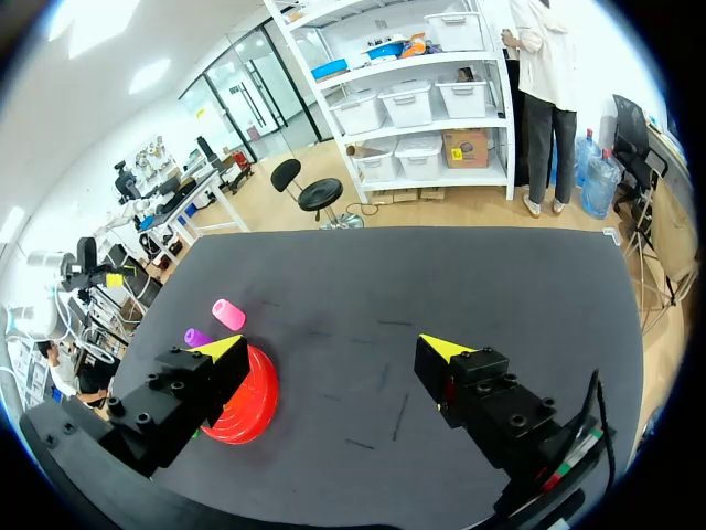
### Give me the depth of the spot at pixel x=166, y=163.
Roughly 2.19 m

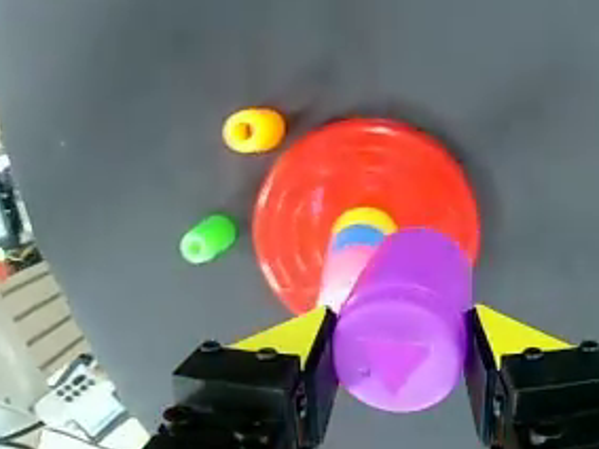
### Give me the depth of the spot at pixel x=384, y=212.
Roughly 0.31 m

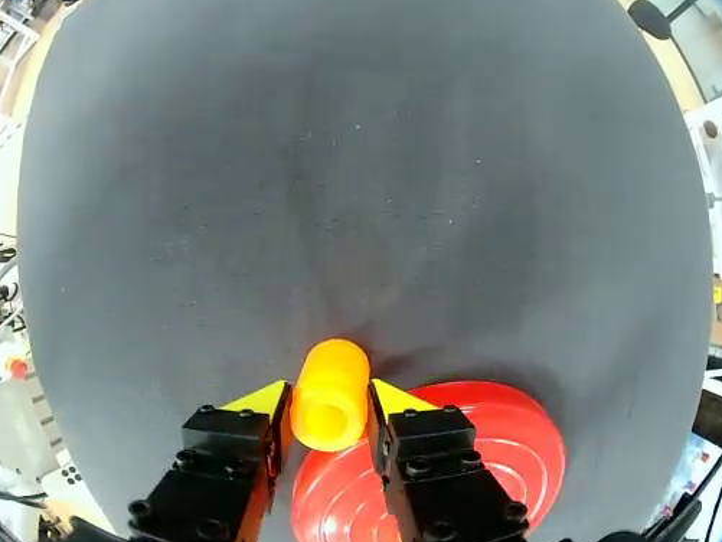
### Give me the depth of the spot at pixel x=104, y=110.
Roughly 0.14 m

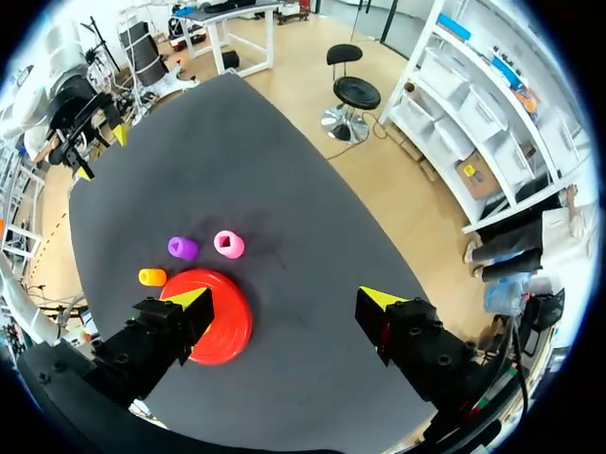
### Give me the depth of the spot at pixel x=440, y=113.
Roughly 0.92 m

